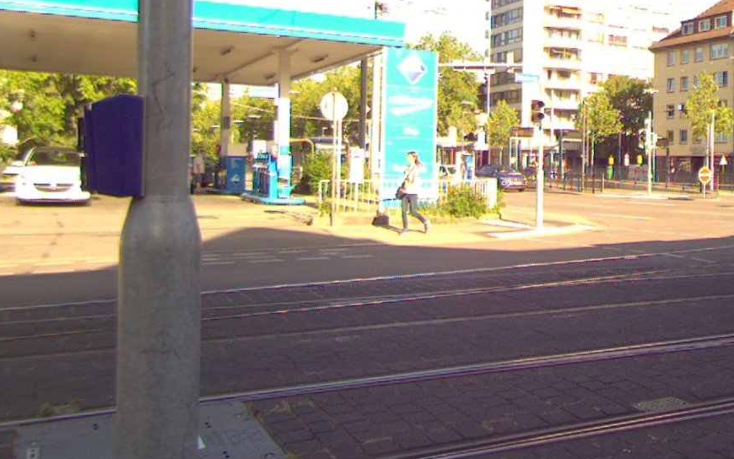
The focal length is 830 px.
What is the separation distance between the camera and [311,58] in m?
30.5

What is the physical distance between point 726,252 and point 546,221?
7193 mm

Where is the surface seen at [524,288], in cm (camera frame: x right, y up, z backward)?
(165, -59, -865)

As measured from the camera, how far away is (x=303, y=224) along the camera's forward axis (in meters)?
17.2

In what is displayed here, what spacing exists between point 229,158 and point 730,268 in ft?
82.4

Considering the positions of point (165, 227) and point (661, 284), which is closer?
point (661, 284)

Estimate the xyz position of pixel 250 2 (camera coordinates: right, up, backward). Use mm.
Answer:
(-3011, 5802, -22561)

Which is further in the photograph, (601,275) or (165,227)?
(165,227)

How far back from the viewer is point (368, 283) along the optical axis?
9.04 meters

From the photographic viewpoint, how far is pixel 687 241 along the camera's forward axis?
13286 millimetres

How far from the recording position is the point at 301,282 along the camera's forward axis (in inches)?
368

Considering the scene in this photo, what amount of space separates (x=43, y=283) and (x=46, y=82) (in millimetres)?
46562

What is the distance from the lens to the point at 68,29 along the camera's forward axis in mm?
25769

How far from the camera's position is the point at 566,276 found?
9446mm

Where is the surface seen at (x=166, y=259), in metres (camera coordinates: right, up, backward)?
(-2.68, -0.37, -12.24)

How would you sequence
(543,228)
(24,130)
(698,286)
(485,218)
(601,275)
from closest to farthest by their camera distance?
1. (698,286)
2. (601,275)
3. (543,228)
4. (485,218)
5. (24,130)

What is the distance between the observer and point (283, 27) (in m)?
22.9

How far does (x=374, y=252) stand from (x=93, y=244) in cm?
509

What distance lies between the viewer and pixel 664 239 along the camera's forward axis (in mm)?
14155

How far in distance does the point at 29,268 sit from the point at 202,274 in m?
2.56

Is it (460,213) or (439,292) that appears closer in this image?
(439,292)

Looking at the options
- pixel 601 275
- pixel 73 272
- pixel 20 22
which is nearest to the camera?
pixel 601 275

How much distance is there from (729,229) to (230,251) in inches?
394
